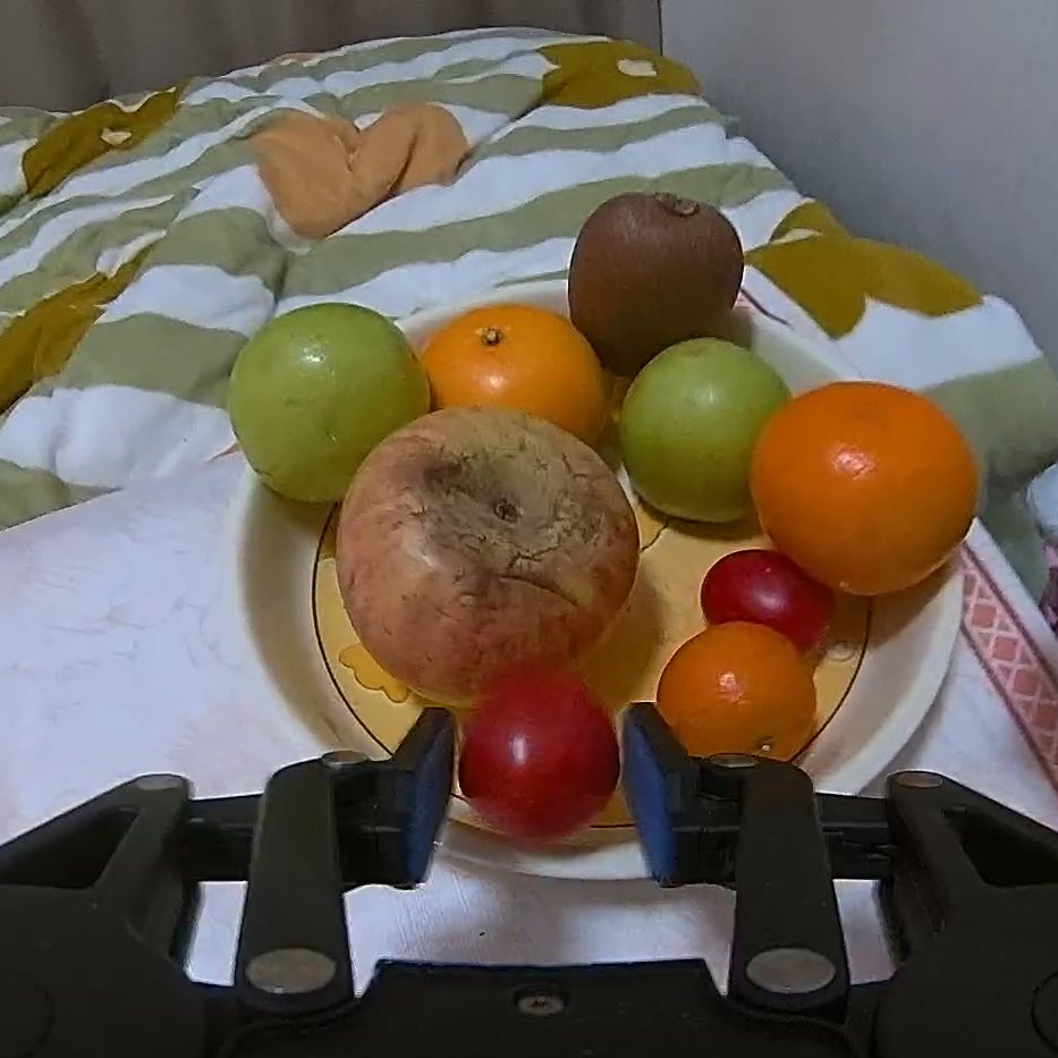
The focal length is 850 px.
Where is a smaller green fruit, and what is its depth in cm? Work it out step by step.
Pixel: (697, 408)
Edge pixels: (666, 514), (726, 342)
Span in pixels = √((726 − 666)² + (514 − 342)²) = 182 px
True span ≈ 5.3 cm
Depth = focal length × true span / span in pixels = 850 × 5.3 / 182 = 24.8 cm
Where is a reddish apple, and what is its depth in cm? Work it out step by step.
Pixel: (540, 751)
Edge pixels: (539, 668), (539, 838)
Span in pixels = 838 − 668 = 170 px
True span ≈ 3.0 cm
Depth = focal length × true span / span in pixels = 850 × 3.0 / 170 = 15.0 cm
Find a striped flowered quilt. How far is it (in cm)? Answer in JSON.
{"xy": [5, 337], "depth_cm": 60.9}
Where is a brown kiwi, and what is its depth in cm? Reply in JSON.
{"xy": [659, 260], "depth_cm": 23.7}
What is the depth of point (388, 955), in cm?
18.1
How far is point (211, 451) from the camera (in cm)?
54.6
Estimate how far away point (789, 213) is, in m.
0.649
